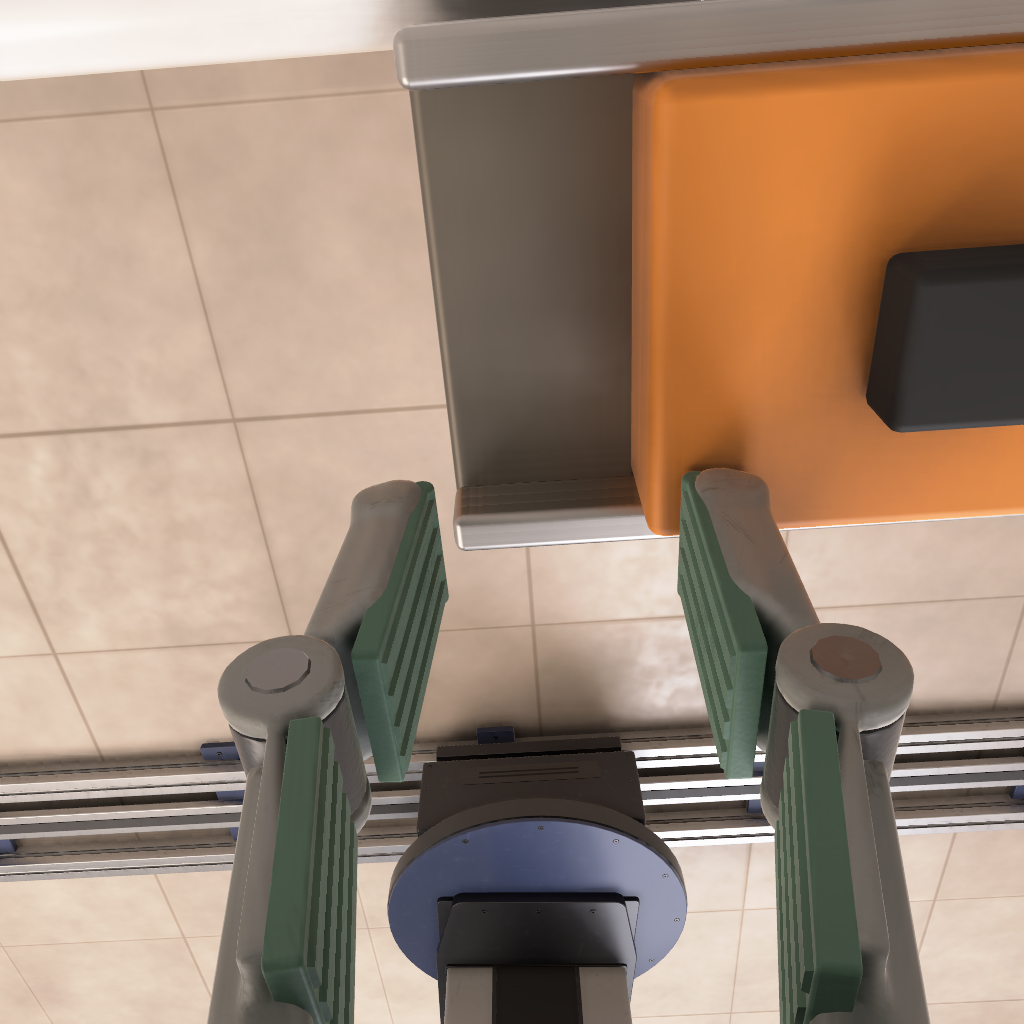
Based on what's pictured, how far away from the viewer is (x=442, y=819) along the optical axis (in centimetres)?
120.0

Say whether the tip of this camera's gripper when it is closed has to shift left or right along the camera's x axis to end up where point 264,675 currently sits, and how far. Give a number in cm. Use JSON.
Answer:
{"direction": "left", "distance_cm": 3.7}

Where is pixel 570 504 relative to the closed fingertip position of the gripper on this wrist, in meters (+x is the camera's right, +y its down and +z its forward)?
(0.003, -0.013, 0.025)

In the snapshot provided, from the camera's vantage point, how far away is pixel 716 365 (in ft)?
0.43

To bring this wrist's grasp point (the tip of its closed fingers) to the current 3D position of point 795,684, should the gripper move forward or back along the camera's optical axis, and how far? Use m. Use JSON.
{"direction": "back", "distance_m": 0.040}

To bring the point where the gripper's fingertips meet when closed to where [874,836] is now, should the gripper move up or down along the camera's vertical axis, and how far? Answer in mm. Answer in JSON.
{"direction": "down", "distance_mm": 21}

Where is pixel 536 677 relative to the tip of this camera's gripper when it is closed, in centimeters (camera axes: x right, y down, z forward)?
(3.0, 24.3, 117.3)

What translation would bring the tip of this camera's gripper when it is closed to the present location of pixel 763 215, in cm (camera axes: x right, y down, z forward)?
(2.8, -5.3, -1.7)

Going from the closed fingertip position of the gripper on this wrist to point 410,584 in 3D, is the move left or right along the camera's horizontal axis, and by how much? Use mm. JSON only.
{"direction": "left", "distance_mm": 22}

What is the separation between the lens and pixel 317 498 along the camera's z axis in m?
1.14

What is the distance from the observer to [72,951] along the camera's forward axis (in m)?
1.67

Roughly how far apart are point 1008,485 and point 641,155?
82 millimetres

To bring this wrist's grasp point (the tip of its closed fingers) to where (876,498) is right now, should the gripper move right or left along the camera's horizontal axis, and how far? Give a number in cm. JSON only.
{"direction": "right", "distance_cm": 5.4}

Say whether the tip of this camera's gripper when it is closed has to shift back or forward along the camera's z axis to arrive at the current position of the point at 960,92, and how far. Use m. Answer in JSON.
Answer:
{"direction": "back", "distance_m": 0.025}

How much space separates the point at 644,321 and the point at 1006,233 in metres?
0.05

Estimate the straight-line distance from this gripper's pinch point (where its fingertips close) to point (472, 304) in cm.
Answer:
5.3

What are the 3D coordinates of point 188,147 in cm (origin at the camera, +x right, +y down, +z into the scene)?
(-34.7, -39.1, 91.2)

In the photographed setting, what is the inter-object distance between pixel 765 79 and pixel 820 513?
6.9 cm

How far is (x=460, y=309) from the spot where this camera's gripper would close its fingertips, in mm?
53

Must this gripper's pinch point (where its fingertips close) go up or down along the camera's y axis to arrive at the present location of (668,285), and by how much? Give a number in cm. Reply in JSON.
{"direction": "up", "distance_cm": 4.5}
